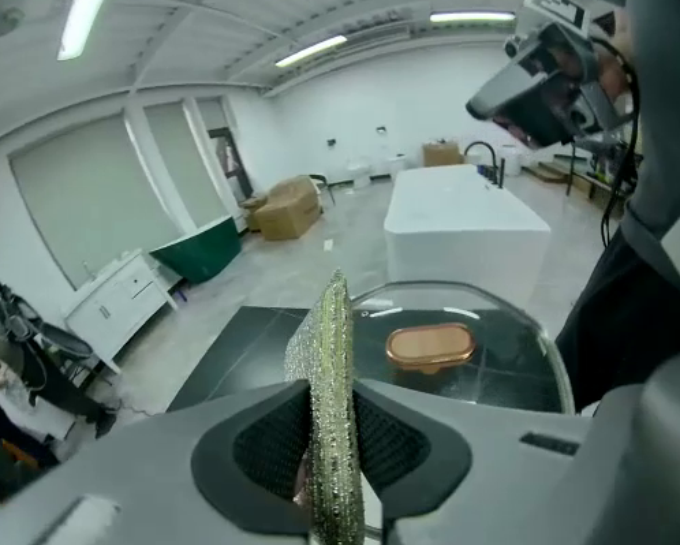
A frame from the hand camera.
Query: Which of the spot at pixel (187, 246) and the spot at pixel (347, 196) is the camera farther from?
Result: The spot at pixel (347, 196)
Query: From where the camera sits, does the spot at pixel (168, 180) lie nearer than the spot at pixel (342, 190)? (yes/no)
Result: Yes
Query: How far does the camera sit from the spot at pixel (320, 231)?
Result: 8.8 feet
Query: Which is closest to the camera between the spot at pixel (479, 216) and the spot at pixel (348, 161)?
Result: The spot at pixel (479, 216)
Query: Straight-line distance, the spot at pixel (168, 180) to the spot at pixel (187, 246)?
Result: 4.0 feet
